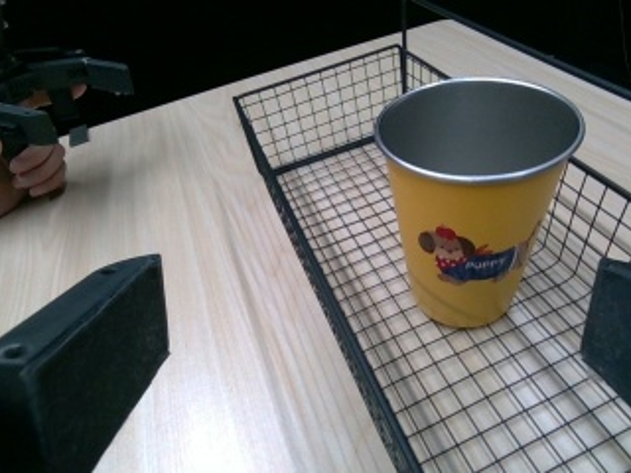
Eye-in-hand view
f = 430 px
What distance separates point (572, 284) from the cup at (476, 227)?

approx. 11.6cm

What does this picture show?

A yellow metal cup with a cartoon dog on it stands in a black wire basket on a light wooden table.

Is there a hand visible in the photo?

Yes, part of a hand can be seen at the left edge.

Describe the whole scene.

A black wire mesh basket sits on a pale wood-grain table, with a yellow metal cup standing upright inside it. Dark gripper jaws show at the left and right edges of the view. At the upper left, a hand is next to another dark gripper-like device, and the background is black.

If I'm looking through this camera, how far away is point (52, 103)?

approx. 38.6cm

